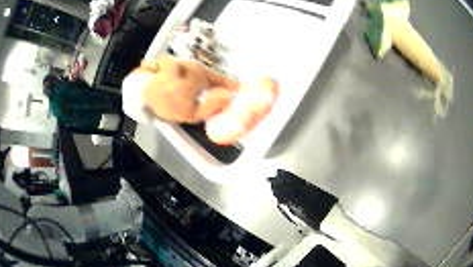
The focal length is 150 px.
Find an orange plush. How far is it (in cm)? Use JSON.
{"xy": [178, 90], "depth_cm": 17.8}
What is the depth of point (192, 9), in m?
0.288
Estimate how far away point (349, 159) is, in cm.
22.8
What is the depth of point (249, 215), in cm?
29.6
